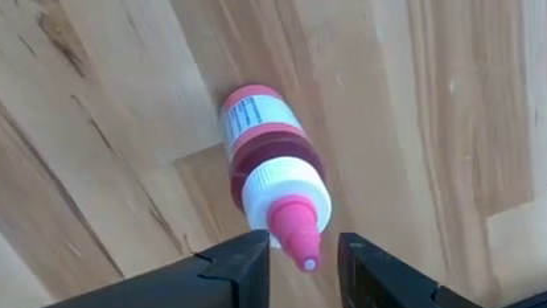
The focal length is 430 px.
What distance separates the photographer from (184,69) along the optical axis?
0.20 metres

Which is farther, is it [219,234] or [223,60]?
[219,234]

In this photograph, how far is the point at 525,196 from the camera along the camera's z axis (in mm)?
268

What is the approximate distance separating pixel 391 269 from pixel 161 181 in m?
0.17

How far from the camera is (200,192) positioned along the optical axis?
230 millimetres

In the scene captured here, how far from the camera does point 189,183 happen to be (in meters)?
0.23

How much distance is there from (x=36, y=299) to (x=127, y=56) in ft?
0.50

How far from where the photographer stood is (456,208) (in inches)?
10.36

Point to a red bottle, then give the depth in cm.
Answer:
(263,150), 14.4 cm

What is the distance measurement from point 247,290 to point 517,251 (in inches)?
10.81

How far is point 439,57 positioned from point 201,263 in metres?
0.18

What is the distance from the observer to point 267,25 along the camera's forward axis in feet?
0.66

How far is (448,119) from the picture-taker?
23.7 cm

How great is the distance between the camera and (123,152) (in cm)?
21.5

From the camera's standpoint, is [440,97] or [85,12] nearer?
[85,12]

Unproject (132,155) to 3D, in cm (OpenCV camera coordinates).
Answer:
(-7.1, 0.1, 21.6)

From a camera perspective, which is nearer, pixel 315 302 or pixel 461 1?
pixel 461 1

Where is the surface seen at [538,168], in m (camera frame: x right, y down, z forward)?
(0.161, 0.009, 0.261)
